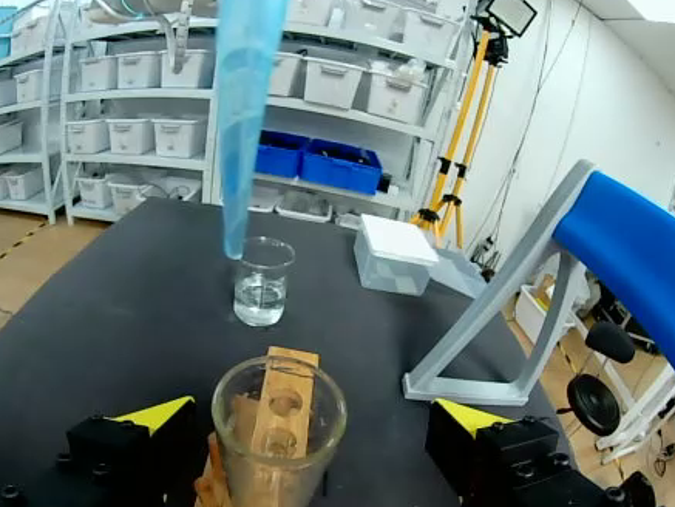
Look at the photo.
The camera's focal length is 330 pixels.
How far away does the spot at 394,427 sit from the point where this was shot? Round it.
The depth is 27cm.

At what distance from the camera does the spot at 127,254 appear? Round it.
I'd say 41cm.

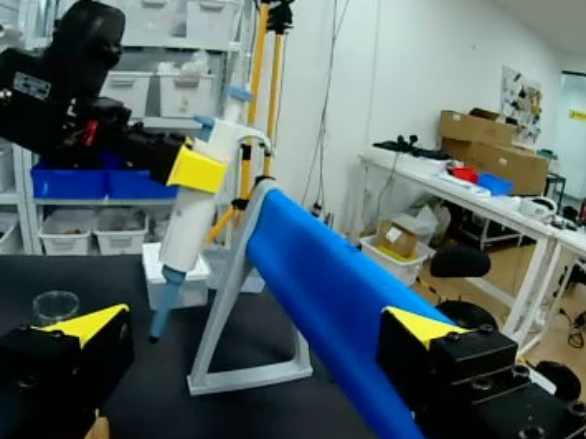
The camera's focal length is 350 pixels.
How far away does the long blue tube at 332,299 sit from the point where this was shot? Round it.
The depth is 21cm.

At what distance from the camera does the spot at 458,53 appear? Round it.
I'd say 296cm.

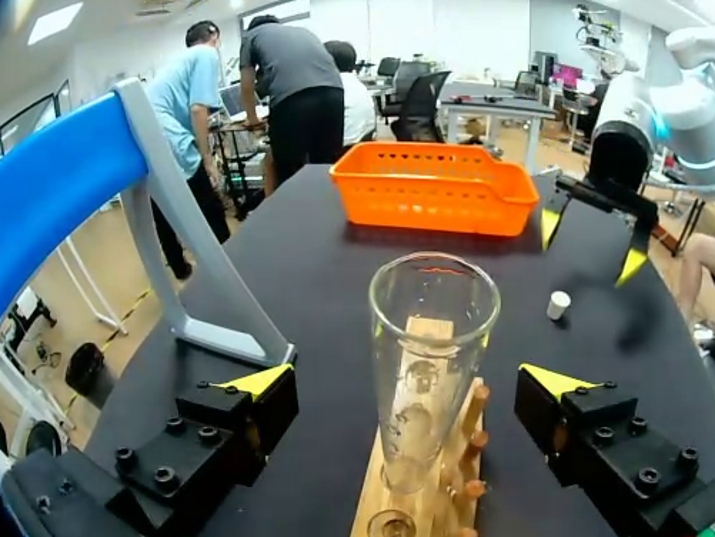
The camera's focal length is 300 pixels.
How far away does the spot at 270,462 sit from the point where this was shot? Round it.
The depth is 21cm.

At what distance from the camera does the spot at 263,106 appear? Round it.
I'd say 190cm.

